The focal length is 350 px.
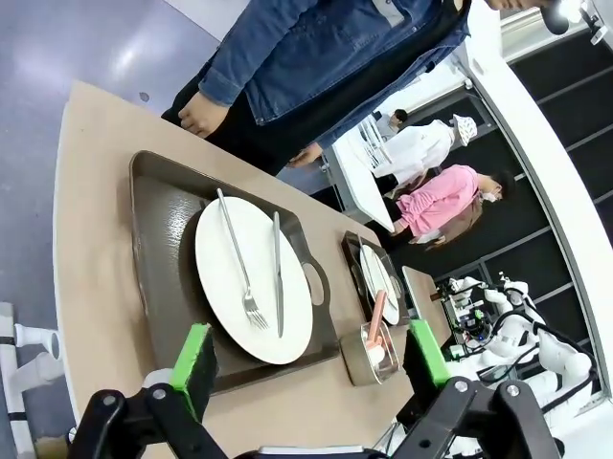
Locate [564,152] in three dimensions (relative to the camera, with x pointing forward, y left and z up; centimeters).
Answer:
(333.0, -315.2, 100.4)

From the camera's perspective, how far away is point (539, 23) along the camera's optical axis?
10.505 feet

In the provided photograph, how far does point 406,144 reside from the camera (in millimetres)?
2522

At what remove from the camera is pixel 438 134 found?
249.6cm

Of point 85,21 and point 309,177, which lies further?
point 309,177

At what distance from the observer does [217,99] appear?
1.754ft

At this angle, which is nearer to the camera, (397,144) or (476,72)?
(397,144)

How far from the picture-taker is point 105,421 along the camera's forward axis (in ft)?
0.255

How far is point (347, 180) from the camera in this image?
139.0 cm

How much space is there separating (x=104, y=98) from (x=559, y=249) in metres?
4.600

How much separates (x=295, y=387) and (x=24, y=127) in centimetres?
134.2

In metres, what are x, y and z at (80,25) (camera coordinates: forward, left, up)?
(1.373, 1.235, 1.152)

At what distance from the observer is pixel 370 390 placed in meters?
0.694

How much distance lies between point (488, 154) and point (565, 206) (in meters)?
1.234

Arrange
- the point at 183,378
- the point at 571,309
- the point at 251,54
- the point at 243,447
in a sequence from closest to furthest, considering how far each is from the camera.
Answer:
1. the point at 183,378
2. the point at 243,447
3. the point at 251,54
4. the point at 571,309

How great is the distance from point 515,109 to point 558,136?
662mm

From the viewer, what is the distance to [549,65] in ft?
11.195

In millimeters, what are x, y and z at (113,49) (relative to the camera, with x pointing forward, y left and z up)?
(1573, 1096, 1059)

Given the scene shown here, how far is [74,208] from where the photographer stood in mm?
292

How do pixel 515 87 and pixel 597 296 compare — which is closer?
pixel 597 296

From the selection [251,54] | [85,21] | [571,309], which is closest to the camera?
[251,54]

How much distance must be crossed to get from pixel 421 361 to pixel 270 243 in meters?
0.464

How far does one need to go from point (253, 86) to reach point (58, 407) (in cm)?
104.3
